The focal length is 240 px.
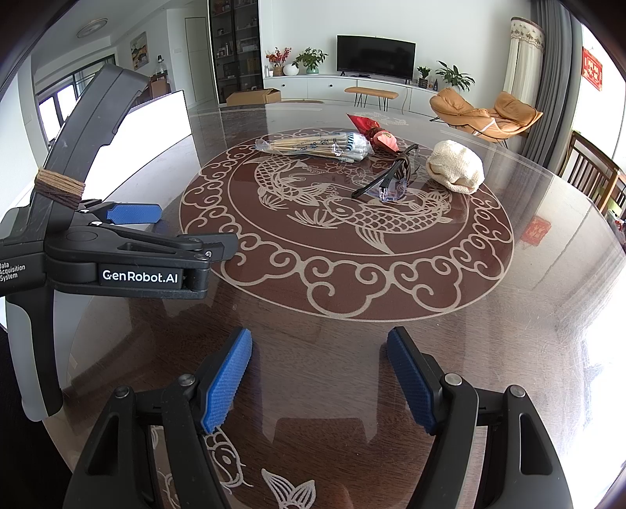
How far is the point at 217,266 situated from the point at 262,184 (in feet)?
0.358

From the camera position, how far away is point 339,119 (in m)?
0.385

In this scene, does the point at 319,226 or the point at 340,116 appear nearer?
the point at 319,226

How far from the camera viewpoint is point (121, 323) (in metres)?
0.127

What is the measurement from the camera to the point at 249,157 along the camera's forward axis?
0.276 metres

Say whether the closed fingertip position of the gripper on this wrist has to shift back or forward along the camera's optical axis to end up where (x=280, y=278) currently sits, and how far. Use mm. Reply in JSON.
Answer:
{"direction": "forward", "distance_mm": 24}

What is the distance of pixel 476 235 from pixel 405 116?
0.406m

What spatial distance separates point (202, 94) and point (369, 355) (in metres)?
4.851

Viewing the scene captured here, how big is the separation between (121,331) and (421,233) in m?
0.239

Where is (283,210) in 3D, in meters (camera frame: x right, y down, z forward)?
(-0.028, -0.048, 0.199)

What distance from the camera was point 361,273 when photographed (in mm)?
155

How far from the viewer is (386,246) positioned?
171 millimetres

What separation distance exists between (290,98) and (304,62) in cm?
52.4

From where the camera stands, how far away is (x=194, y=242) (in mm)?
115

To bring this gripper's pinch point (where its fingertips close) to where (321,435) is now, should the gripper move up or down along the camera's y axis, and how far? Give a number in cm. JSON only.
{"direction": "down", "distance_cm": 4.2}

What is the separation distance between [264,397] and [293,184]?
0.191 m

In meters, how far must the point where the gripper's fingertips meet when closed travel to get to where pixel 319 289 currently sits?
0.030

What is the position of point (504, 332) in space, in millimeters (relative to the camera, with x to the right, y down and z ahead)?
(125, 43, 121)

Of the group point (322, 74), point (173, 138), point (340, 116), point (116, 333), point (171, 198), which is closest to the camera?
point (116, 333)

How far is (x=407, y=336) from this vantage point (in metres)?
0.099

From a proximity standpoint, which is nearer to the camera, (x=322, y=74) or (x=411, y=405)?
(x=411, y=405)

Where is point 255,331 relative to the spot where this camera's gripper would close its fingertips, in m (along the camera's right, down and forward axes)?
(-0.036, -0.001, 0.000)

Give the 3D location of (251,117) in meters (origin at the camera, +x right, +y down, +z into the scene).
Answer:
(-0.137, -0.314, 0.419)

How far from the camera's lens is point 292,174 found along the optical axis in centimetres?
24.1

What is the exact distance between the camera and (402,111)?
6.967 ft

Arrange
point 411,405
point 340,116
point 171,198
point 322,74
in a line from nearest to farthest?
point 411,405 → point 171,198 → point 340,116 → point 322,74

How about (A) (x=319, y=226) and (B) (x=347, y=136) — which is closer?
(A) (x=319, y=226)
